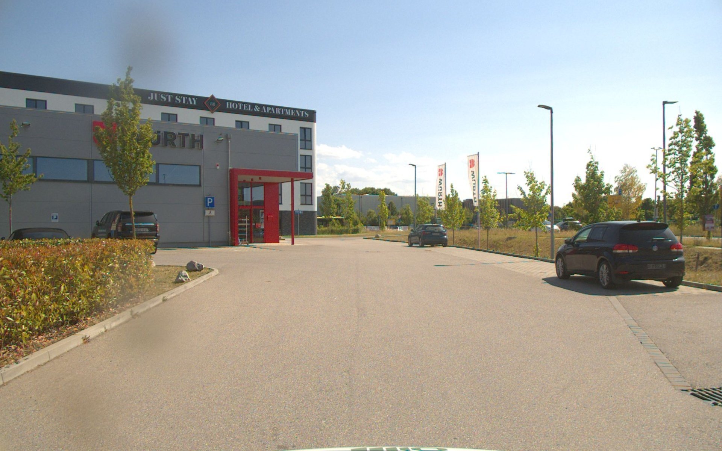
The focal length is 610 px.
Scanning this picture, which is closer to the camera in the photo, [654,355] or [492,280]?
[654,355]

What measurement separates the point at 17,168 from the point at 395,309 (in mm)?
22481

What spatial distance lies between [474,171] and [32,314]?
43522 mm

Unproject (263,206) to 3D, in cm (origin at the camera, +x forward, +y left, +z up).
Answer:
(4175, 708, 97)

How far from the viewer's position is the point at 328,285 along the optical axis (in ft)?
47.7

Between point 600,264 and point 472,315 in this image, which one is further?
point 600,264

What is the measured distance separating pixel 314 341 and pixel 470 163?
42472 mm

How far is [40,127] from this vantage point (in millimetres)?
30229

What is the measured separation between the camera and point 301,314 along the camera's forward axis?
1010 cm

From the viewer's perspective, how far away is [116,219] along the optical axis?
88.9 ft

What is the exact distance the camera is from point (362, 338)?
7.97 meters

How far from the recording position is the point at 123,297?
10211 millimetres

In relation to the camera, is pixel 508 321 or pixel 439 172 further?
pixel 439 172

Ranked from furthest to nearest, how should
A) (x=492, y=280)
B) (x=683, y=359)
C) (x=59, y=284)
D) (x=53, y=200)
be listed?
(x=53, y=200) → (x=492, y=280) → (x=59, y=284) → (x=683, y=359)

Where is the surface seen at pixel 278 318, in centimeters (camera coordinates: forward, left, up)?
(941, 137, -144)

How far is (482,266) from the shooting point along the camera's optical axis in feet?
67.1

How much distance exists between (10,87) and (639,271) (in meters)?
58.3

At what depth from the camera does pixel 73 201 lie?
3107cm

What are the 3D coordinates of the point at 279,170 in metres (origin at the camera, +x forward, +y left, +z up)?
(37.86, 5.41, 3.07)

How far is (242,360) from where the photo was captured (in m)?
6.73

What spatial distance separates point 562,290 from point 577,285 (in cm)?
119

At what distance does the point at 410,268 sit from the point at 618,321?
10.4 metres

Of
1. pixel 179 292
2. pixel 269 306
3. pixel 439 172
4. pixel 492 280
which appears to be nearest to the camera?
pixel 269 306
